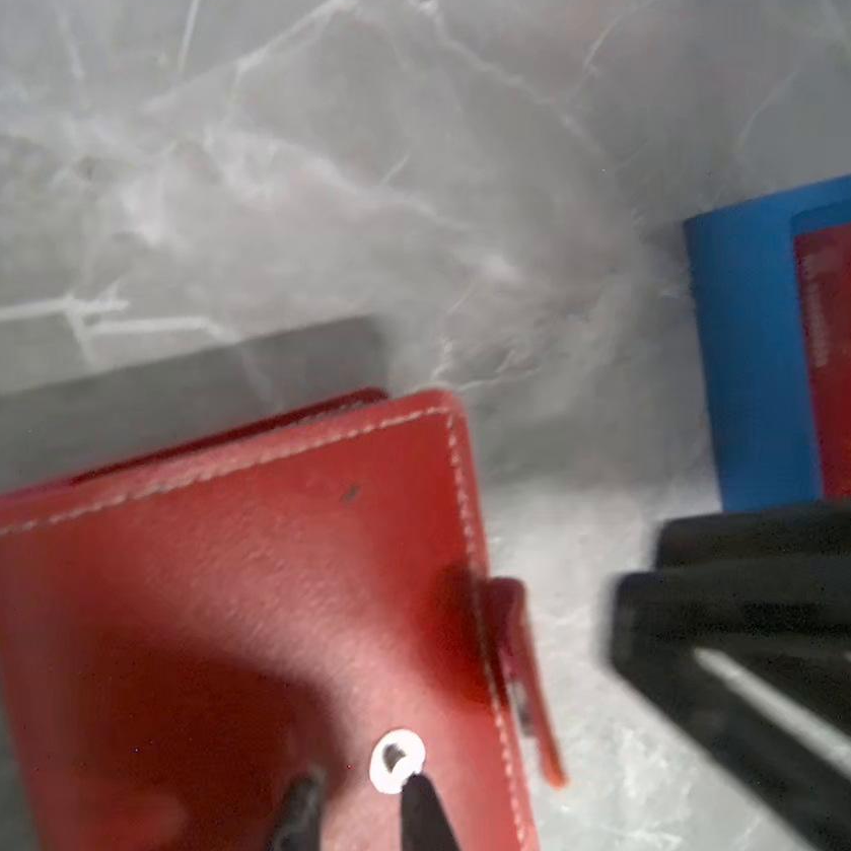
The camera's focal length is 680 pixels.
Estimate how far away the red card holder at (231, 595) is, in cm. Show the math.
Real span ≈ 7.2 cm
Edge pixels: (25, 790), (503, 681)
Span in pixels = √((503 − 25)² + (790 − 681)²) = 490 px
Distance = focal length × real span ÷ span in pixels = 680 × 7.2 ÷ 490 = 10.0 cm
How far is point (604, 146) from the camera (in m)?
0.164
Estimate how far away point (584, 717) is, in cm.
15.6
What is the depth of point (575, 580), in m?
0.155
